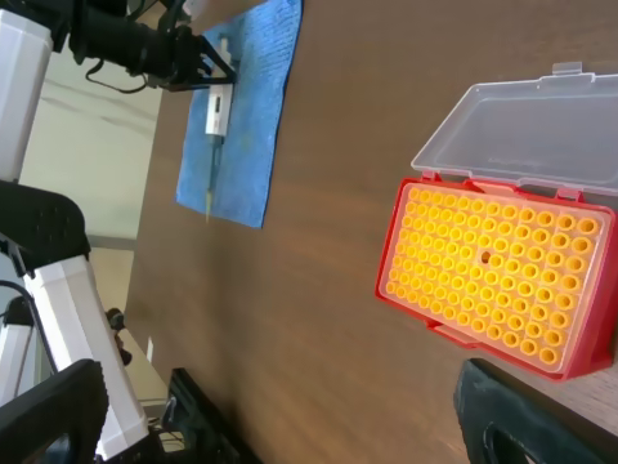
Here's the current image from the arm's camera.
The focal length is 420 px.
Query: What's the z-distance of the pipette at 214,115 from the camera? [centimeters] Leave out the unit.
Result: 61.6
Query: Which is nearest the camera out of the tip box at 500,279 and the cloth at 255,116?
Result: tip box
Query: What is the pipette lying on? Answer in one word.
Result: Cloth
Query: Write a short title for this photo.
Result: Robot at a pipetting workspace
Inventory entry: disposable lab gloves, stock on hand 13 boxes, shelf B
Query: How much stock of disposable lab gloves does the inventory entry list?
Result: 13 boxes
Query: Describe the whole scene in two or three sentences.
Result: A red box with a clear lid stands open on a brown tabletop, filled with rows of yellow pipette tips. Farther away, a pipette lies on a blue cloth near the edge of the table. Black and white robot arm parts reach in from the left, and dark gripper fingers show at the bottom.
